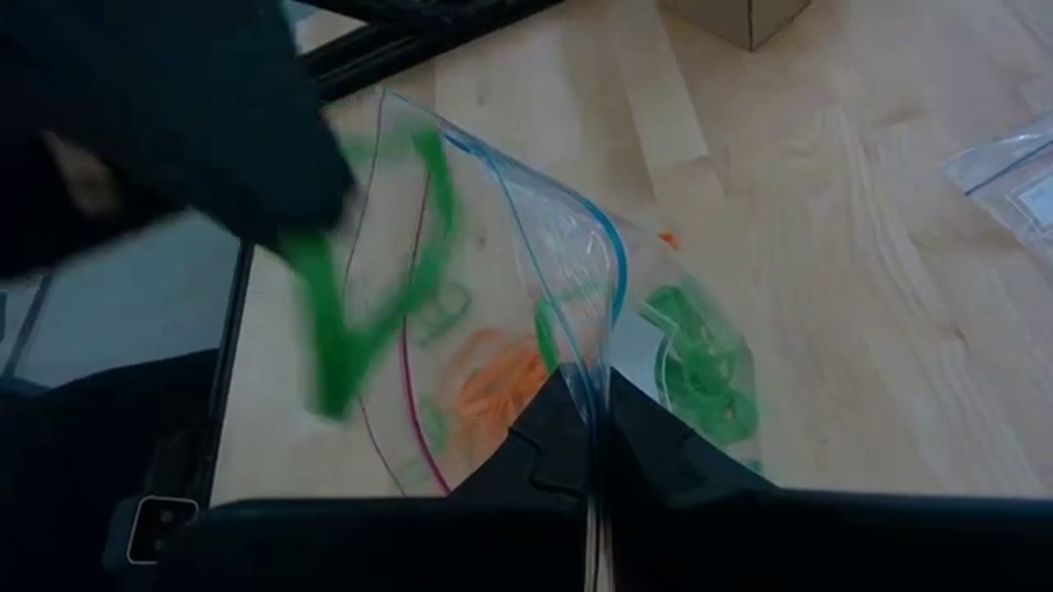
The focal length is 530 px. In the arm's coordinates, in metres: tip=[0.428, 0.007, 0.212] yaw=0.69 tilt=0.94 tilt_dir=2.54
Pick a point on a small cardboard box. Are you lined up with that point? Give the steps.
Small cardboard box: pixel (751, 23)
Spot straight below the gripper: (693, 521)
Gap right in the picture ≈ 0.092 m
Gap up in the picture ≈ 0.317 m
Picture right, in the arm's axes = (cos(yaw), sin(yaw)) = (cos(0.69), sin(0.69)) = (0.771, 0.637)
Picture up, in the arm's axes = (-sin(yaw), cos(yaw)) = (-0.637, 0.771)
Move = gap right · picture right + gap up · picture up = 0.092 · (0.771, 0.637) + 0.317 · (-0.637, 0.771) = (-0.131, 0.303) m
Target = tip + move = (0.428, 0.007) + (-0.131, 0.303) = (0.297, 0.310) m
Distance to move = √((-0.131)² + 0.303²) = 0.330 m
Lined up (within 0.02 m)? 0.330 ≥ 0.02, so no
